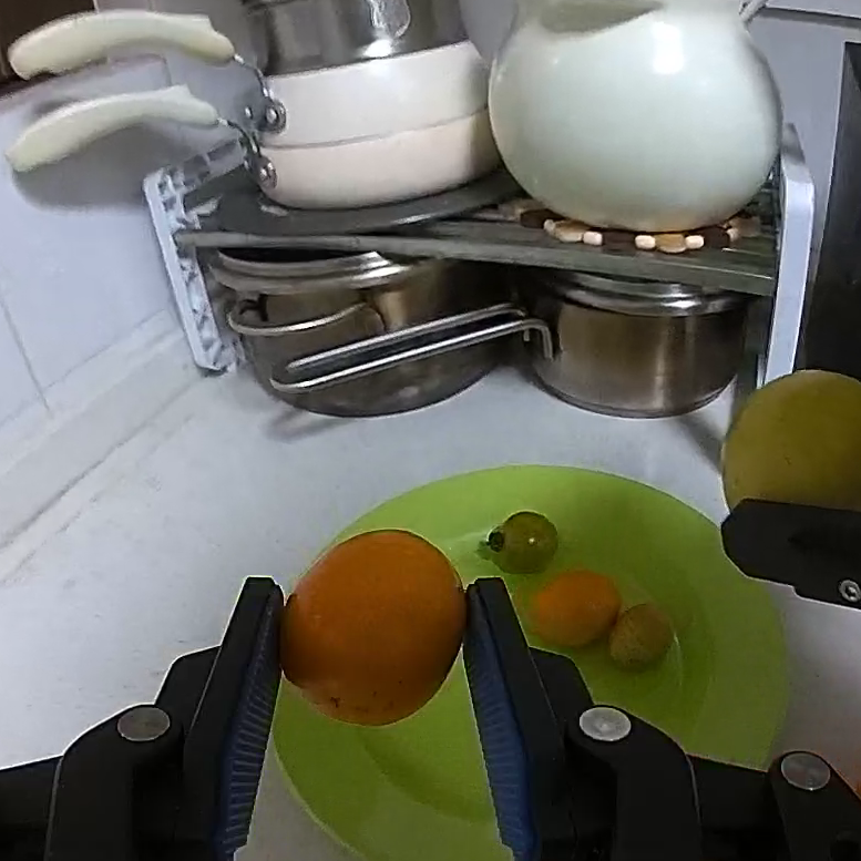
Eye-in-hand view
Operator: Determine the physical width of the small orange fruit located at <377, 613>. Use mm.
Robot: 30mm
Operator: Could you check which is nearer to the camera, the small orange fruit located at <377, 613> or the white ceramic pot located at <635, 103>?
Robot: the small orange fruit
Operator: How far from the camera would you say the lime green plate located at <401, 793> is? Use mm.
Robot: 226mm
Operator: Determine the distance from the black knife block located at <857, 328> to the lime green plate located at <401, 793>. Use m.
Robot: 0.305m
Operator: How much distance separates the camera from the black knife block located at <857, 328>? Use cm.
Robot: 28.2cm
